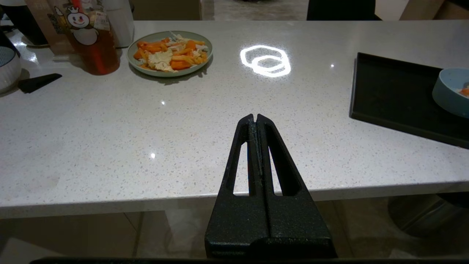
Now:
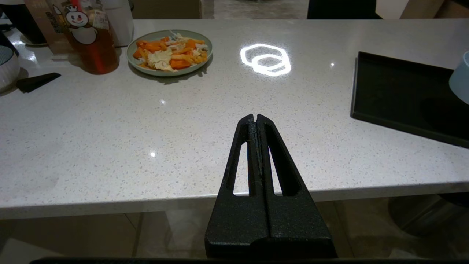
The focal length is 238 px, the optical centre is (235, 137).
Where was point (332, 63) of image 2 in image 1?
[331, 64]
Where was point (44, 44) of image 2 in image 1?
[46, 45]
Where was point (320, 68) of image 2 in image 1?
[319, 68]
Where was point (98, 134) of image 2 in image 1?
[99, 134]
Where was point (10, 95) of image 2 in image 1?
[11, 96]
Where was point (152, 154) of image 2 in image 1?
[153, 154]
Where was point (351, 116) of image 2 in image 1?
[350, 116]
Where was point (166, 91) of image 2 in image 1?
[166, 92]
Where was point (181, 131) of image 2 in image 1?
[182, 131]
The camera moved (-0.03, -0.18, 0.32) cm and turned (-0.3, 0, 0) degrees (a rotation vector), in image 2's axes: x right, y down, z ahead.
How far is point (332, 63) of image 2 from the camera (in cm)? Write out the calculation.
Match in image 1: (331, 64)
Lens distortion: small
Corrected for the turn = (331, 64) rotated by (0.3, 0, 0) degrees = (331, 63)
Parallax in x = 331 - 332 = -1 px, too small to triangulate
Estimated depth: about 59.9 cm
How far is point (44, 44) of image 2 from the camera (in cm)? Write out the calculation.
Match in image 1: (46, 45)
Lens distortion: small
Corrected for the turn = (46, 45) rotated by (0.3, 0, 0) degrees = (46, 44)
Parallax in x = 46 - 44 = 2 px, too small to triangulate
Estimated depth: about 61.9 cm
